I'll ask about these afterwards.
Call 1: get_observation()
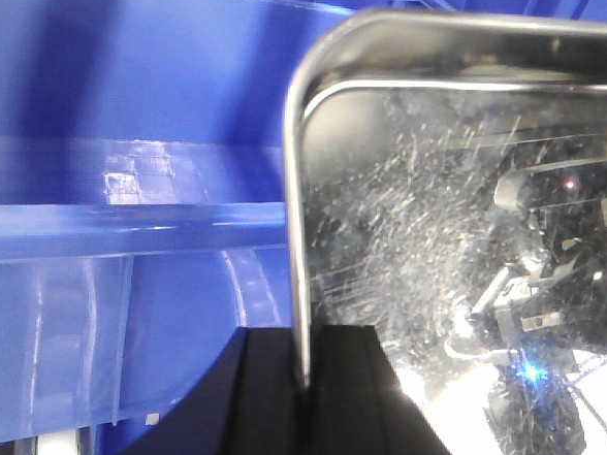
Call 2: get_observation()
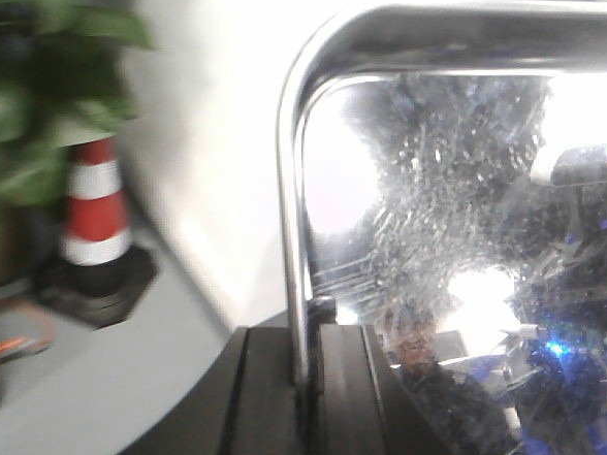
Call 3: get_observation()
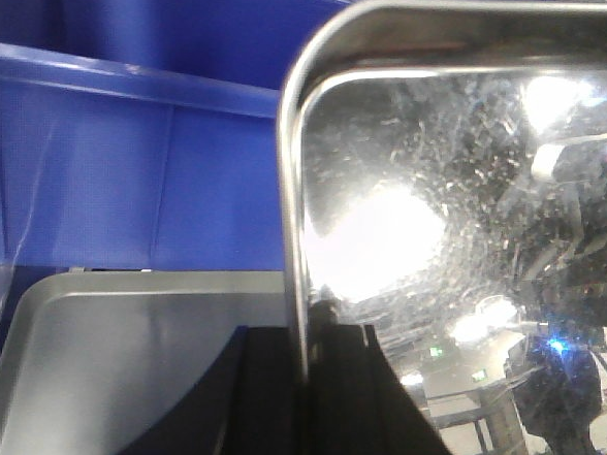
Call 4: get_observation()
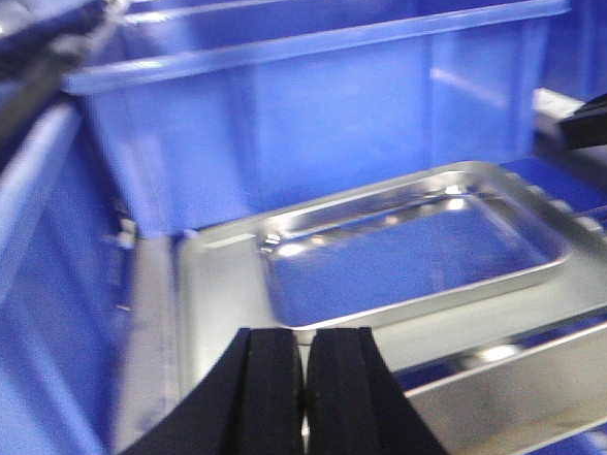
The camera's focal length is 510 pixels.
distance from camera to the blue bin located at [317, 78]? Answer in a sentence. The camera is 0.455 m from the blue bin located at [317, 78].
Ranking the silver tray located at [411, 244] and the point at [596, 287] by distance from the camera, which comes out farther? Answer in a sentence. My answer is the silver tray located at [411, 244].
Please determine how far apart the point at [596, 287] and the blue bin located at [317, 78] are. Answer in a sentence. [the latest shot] My estimate is 0.275 m.
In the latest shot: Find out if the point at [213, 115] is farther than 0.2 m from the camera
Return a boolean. true
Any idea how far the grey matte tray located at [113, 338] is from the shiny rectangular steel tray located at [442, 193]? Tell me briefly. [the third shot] Roughly 0.300 m in a straight line.
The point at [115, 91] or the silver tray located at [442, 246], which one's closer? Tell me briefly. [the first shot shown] Should be the silver tray located at [442, 246].
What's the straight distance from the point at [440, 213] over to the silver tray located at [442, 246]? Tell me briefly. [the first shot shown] ~0.010 m
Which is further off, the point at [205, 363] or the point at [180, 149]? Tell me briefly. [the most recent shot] Looks like the point at [180, 149].
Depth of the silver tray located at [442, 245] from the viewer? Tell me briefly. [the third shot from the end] Roughly 0.175 m from the viewpoint.
